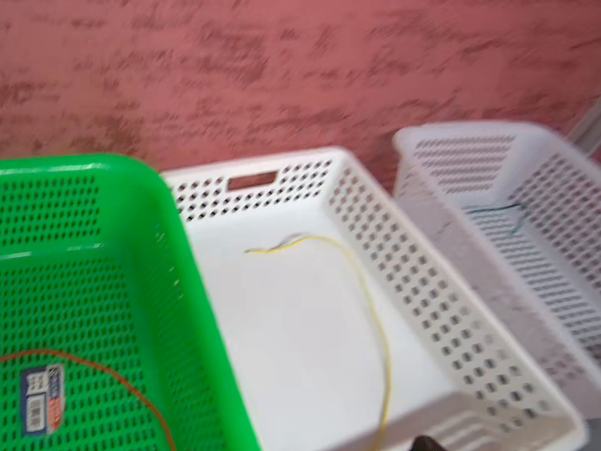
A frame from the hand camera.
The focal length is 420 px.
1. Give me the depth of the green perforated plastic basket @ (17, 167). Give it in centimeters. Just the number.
34.1
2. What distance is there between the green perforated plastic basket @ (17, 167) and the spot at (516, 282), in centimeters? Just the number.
46.8
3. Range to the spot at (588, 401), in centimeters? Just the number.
41.8
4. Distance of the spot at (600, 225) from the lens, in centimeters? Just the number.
62.9
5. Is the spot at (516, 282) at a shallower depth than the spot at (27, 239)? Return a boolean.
False
